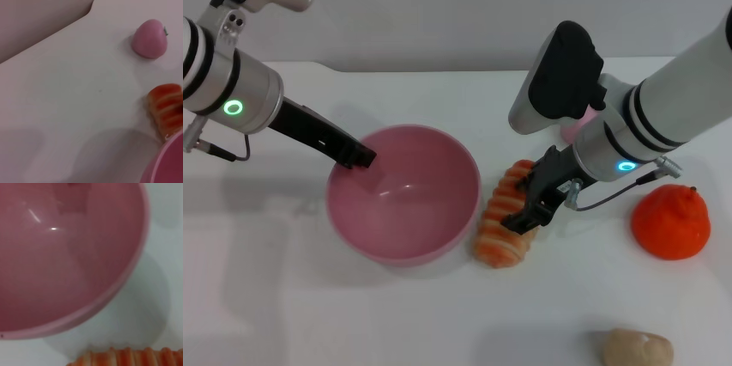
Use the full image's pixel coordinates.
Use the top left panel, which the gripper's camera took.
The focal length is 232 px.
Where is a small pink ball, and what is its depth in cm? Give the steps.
Pixel: (150, 39)
Edges: (135, 31), (167, 47)
Apparent span = sqrt((167 - 135)^2 + (47 - 31)^2) = 36 px
Actual span: about 6.1 cm
Depth = focal length * actual span / apparent span = 232 * 6.1 / 36 = 39.3 cm
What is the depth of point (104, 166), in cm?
30.2
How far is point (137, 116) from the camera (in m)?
0.35
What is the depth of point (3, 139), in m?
0.30
